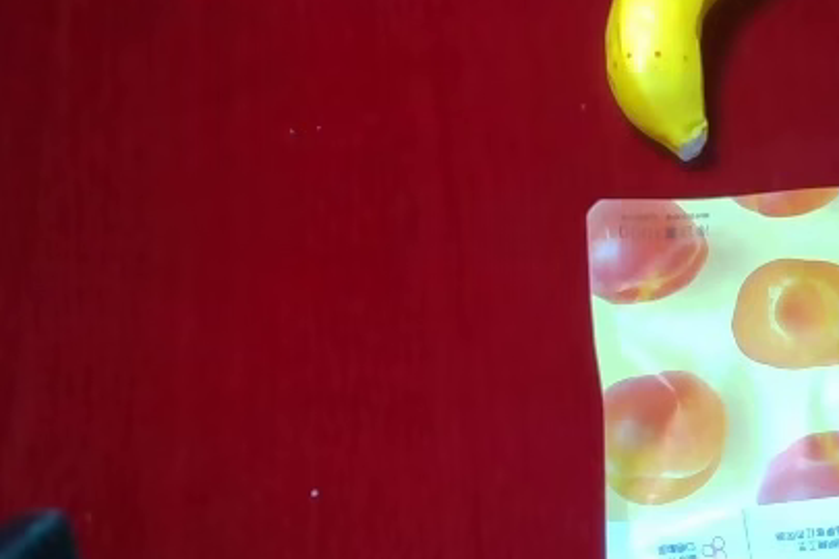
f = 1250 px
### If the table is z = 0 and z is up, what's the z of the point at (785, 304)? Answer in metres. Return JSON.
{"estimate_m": 0.020}

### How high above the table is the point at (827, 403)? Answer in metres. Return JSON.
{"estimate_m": 0.024}

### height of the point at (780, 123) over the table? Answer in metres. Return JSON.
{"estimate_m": 0.000}

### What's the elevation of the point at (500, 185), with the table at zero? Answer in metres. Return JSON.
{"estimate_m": 0.000}

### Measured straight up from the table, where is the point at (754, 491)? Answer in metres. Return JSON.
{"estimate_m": 0.016}

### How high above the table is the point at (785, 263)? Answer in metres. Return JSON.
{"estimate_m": 0.018}

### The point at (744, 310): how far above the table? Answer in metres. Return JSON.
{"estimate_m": 0.017}

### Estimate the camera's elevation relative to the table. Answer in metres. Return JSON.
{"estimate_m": 0.359}

